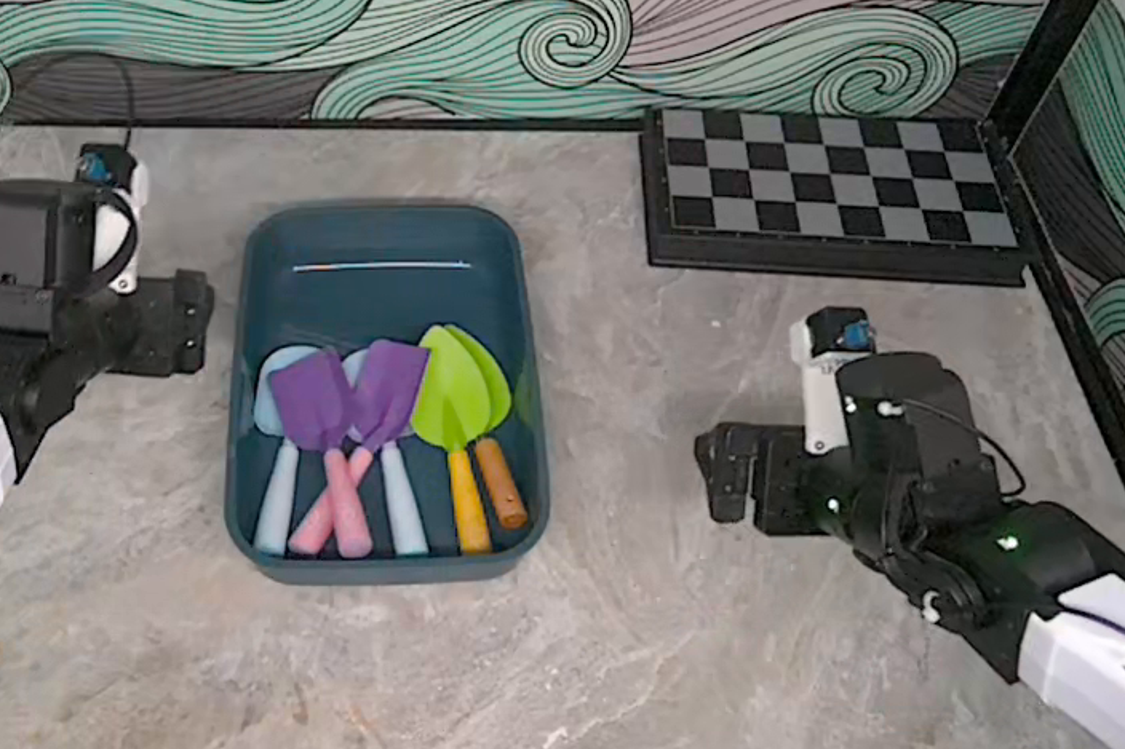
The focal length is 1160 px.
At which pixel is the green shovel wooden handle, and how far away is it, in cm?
(489, 368), 102.2 cm
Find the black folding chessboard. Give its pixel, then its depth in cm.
(887, 194), 112.5 cm
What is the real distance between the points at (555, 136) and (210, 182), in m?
0.367
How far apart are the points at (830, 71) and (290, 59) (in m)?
0.573
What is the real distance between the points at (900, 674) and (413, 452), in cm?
40.5
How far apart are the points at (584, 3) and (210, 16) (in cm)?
38.1
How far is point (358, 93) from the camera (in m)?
1.248
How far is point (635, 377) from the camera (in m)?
1.039
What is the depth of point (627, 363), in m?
1.046
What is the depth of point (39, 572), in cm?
92.1
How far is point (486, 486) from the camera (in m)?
0.945
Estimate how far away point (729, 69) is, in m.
1.228
